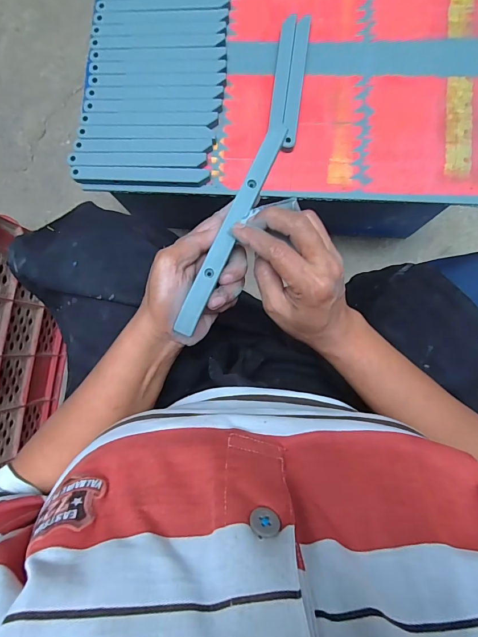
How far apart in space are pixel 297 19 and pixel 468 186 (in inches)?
13.53

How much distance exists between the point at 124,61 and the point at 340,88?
0.321m

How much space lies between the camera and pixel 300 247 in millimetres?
267

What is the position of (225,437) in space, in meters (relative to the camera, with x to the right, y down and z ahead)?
(-0.008, 0.069, 0.207)

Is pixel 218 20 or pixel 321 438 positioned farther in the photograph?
pixel 218 20

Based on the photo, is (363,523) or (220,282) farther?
(220,282)

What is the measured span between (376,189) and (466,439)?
34.3 centimetres

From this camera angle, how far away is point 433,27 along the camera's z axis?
0.512 metres

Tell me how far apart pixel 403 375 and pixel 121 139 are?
49.1 centimetres

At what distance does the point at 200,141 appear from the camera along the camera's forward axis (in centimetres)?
50.8

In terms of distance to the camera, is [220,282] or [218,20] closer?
[220,282]

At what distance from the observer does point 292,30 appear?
0.511 metres

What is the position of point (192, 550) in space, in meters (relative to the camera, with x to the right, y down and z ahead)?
(-0.021, 0.104, 0.161)

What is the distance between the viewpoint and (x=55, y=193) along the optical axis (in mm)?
842

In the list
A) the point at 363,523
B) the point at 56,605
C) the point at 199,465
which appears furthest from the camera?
the point at 199,465

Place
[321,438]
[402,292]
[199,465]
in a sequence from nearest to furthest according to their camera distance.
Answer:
[199,465] → [321,438] → [402,292]

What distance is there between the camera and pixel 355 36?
518mm

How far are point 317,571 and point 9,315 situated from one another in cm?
66.1

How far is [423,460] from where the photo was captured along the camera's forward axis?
8.05 inches

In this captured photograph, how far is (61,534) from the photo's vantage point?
158mm

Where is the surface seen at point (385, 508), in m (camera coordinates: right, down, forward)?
(0.071, 0.092, 0.174)

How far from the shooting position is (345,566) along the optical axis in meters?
0.157

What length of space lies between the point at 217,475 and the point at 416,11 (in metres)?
0.675
